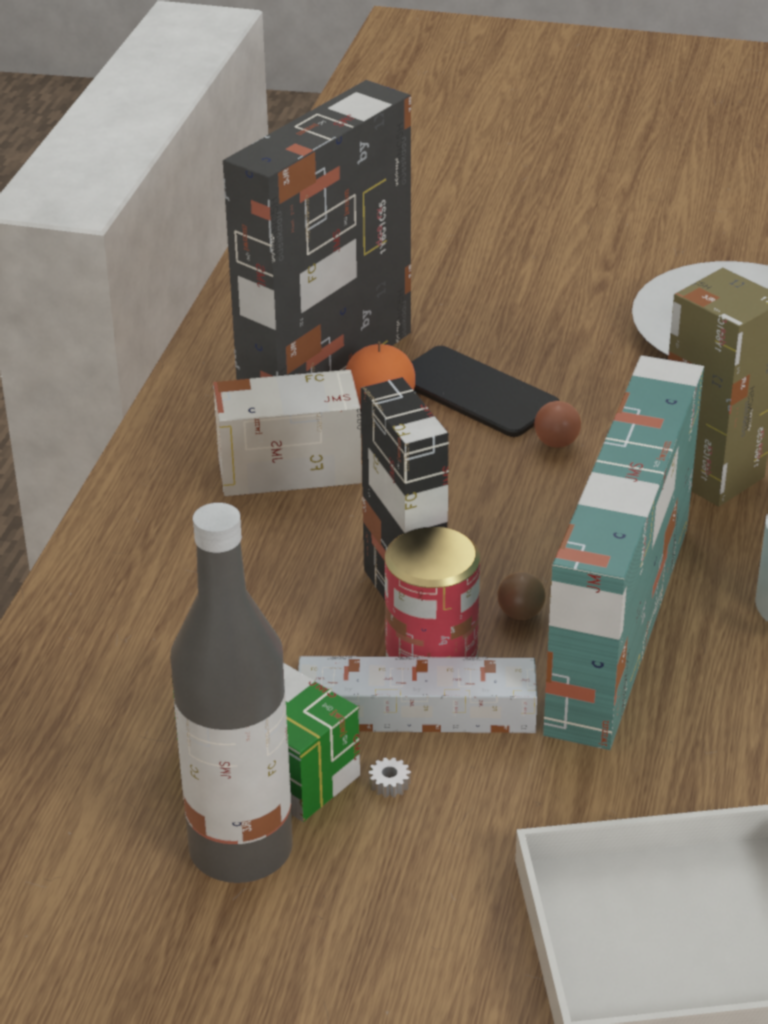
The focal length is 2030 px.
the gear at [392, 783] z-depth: 1.52m.
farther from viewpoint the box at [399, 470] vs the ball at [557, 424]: The ball.
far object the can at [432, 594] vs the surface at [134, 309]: The surface at [134, 309].
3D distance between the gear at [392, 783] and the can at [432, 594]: 0.15m.
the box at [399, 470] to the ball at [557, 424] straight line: 0.30m.
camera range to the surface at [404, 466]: 1.57m.
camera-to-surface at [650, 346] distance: 2.01m.
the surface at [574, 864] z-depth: 1.46m.
